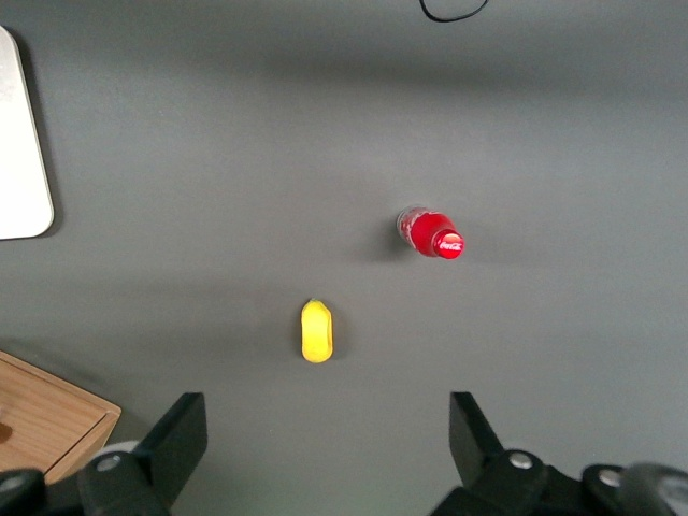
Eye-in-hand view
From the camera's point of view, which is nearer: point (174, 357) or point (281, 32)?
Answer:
Point (281, 32) is nearer the lens.
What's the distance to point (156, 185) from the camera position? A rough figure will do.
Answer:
About 57 cm from the camera.
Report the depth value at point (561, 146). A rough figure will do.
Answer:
About 59 cm from the camera.
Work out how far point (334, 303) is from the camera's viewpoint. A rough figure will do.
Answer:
I'd estimate 62 cm.
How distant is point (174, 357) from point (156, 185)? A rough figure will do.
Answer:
Approximately 25 cm.
